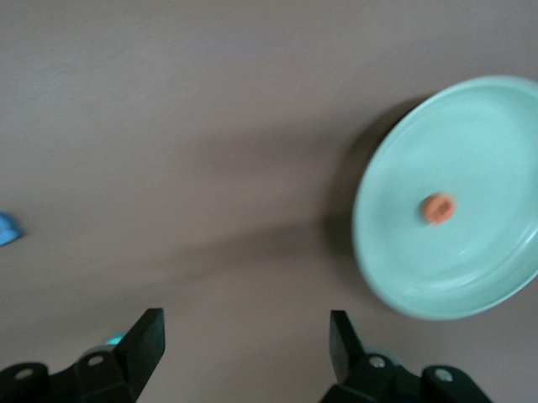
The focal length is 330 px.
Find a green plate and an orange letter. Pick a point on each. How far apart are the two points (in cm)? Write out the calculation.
Green plate: pixel (492, 286), depth ≈ 29.5 cm
Orange letter: pixel (437, 209), depth ≈ 27.0 cm
Difference across the image ≈ 9.5 cm
Depth difference = 29.5 - 27.0 = 2.5 cm
Straight-line distance = sqrt(difference across the image^2 + depth difference^2) = sqrt(9.5^2 + 2.5^2) = 9.8 cm
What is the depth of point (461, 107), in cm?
24.9
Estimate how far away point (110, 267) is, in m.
0.256
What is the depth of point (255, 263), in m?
0.272
